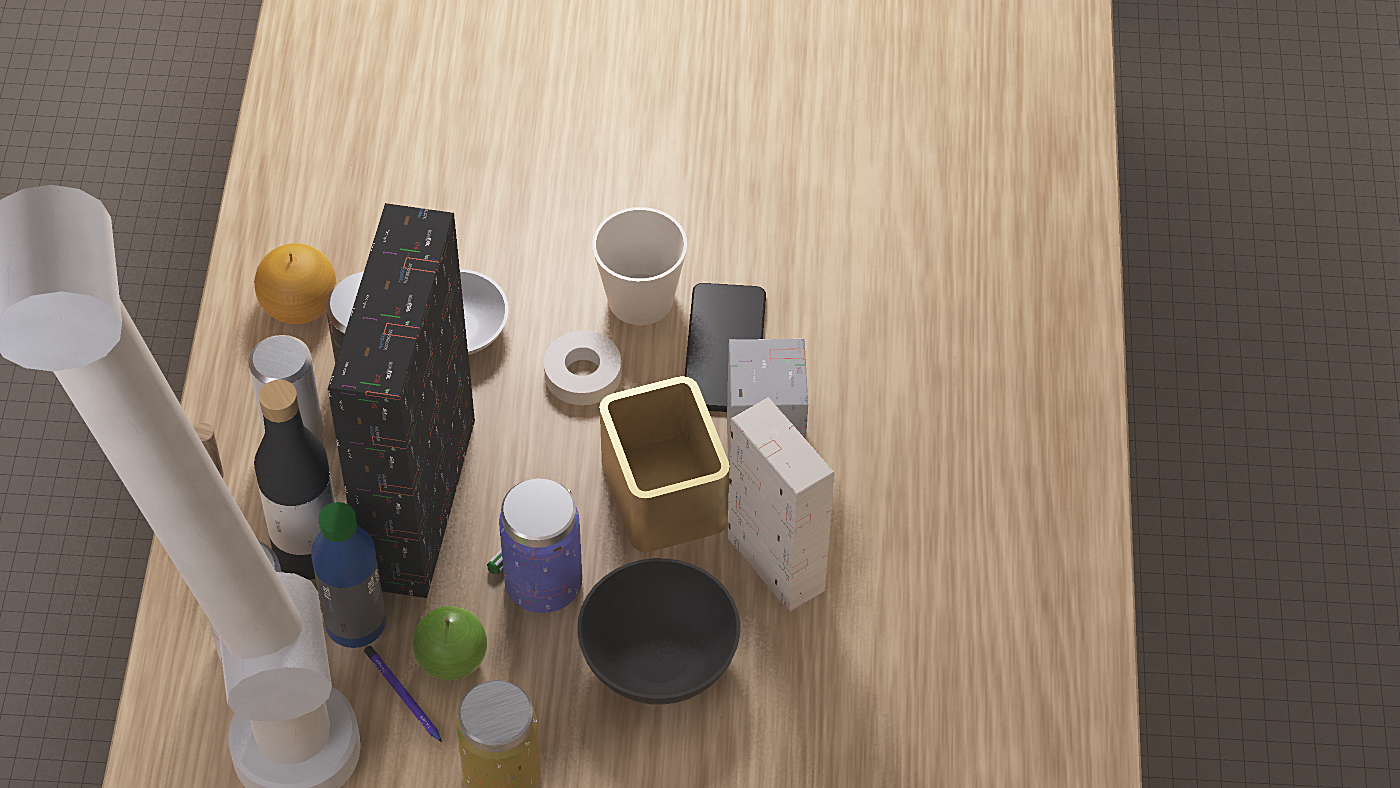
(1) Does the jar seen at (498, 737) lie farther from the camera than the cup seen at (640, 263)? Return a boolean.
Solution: false
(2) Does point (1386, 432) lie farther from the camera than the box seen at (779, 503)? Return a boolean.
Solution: true
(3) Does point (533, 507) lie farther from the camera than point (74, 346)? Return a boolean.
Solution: true
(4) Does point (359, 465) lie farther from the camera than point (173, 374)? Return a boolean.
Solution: false
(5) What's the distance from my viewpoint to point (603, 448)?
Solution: 2.45 m
